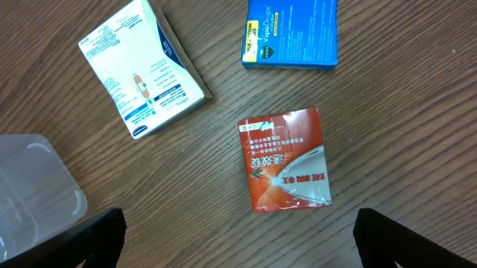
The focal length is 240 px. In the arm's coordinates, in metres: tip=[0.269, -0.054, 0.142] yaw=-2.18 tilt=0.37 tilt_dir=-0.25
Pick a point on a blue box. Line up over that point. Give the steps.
Blue box: at (291, 37)
Where the gripper would land: (255, 161)
Offset right in the picture ≈ 0.029 m
Offset up in the picture ≈ 0.107 m
Picture right, in the arm's axes = (cos(yaw), sin(yaw)) = (cos(-2.18), sin(-2.18)) = (-0.572, -0.820)
Picture up, in the arm's axes = (-sin(yaw), cos(yaw)) = (0.820, -0.572)
Move = offset right · picture right + offset up · picture up = 0.029 · (-0.572, -0.820) + 0.107 · (0.820, -0.572) = (0.071, -0.085) m
Target = tip + move = (0.269, -0.054) + (0.071, -0.085) = (0.340, -0.139) m
Distance to move = √(0.071² + (-0.085)²) = 0.111 m
Already lined up (within 0.02 m)? 0.111 ≥ 0.02, so no
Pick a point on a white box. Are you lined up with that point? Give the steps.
White box: at (138, 59)
Where the gripper would land: (255, 161)
Offset right in the picture ≈ -0.108 m
Offset up in the picture ≈ 0.090 m
Picture right, in the arm's axes = (cos(yaw), sin(yaw)) = (cos(-2.18), sin(-2.18)) = (-0.572, -0.820)
Picture up, in the arm's axes = (-sin(yaw), cos(yaw)) = (0.820, -0.572)
Move = offset right · picture right + offset up · picture up = -0.108 · (-0.572, -0.820) + 0.090 · (0.820, -0.572) = (0.136, 0.037) m
Target = tip + move = (0.269, -0.054) + (0.136, 0.037) = (0.405, -0.017) m
Distance to move = √(0.136² + 0.037²) = 0.141 m
Lined up (within 0.02 m)? 0.141 ≥ 0.02, so no
